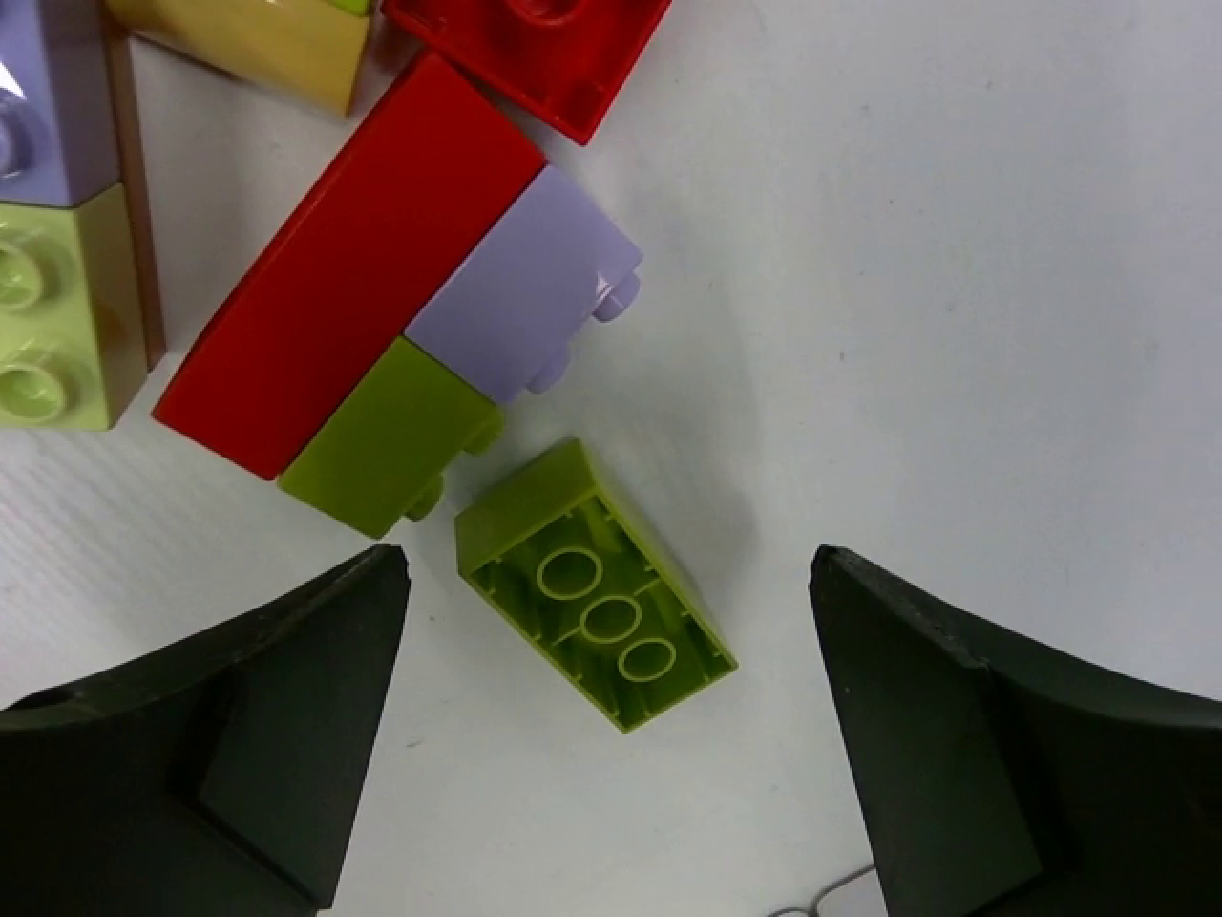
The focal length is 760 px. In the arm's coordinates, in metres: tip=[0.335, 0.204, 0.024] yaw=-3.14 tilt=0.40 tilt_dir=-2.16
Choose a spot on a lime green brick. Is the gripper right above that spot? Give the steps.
Lime green brick: pixel (558, 553)
Where the gripper would land: (604, 560)
Offset right in the image ≈ -0.010 m
Offset up in the image ≈ 0.005 m
Image right, in the arm's axes = (cos(yaw), sin(yaw)) = (cos(-3.14), sin(-3.14)) = (-1.000, -0.002)
Image up, in the arm's axes = (-sin(yaw), cos(yaw)) = (0.002, -1.000)
Move = offset right * image right + offset up * image up = -0.010 * (-1.000, -0.002) + 0.005 * (0.002, -1.000) = (0.010, -0.005) m
New position = tip + move = (0.335, 0.204) + (0.010, -0.005) = (0.345, 0.199) m
Length of the move = sqrt(0.010^2 + (-0.005)^2) = 0.011 m
Lined up (within 0.02 m)? 0.011 < 0.02, so yes
